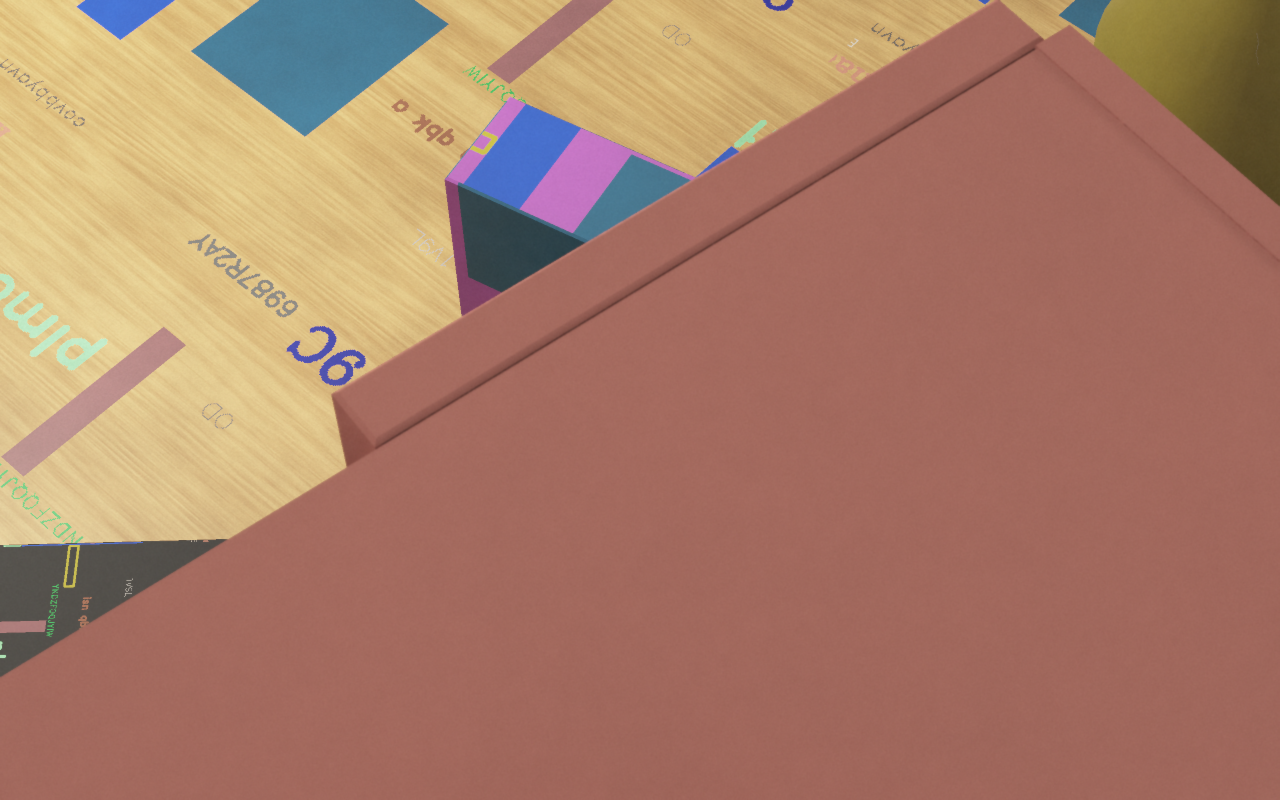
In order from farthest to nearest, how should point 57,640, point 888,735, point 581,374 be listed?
point 57,640 > point 581,374 > point 888,735

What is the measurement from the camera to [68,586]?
2.649ft

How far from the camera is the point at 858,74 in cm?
101.3

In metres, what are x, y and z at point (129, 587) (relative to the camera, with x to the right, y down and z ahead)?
(-0.172, 0.063, 0.807)

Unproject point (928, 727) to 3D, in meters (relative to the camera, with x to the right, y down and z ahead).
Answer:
(0.046, 0.052, 0.379)

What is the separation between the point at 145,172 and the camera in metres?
0.987

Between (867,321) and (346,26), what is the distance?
64.7cm

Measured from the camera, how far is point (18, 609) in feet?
2.634

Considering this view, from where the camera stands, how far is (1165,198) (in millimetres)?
438

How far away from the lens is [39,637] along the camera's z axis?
2.614 ft

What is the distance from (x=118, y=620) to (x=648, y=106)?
639 mm

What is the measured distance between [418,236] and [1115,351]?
577 millimetres

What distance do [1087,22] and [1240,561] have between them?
2.186ft

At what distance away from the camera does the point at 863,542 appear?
398mm

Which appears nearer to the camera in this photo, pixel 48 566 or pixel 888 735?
pixel 888 735

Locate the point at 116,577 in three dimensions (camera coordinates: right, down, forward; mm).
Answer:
(-177, 60, 809)

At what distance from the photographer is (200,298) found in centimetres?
95.1

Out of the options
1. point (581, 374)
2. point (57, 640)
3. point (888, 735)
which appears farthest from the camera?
point (57, 640)

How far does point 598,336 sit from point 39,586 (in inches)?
17.25

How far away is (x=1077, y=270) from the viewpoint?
16.91 inches

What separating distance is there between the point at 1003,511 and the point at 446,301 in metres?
0.567

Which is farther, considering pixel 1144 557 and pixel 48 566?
pixel 48 566
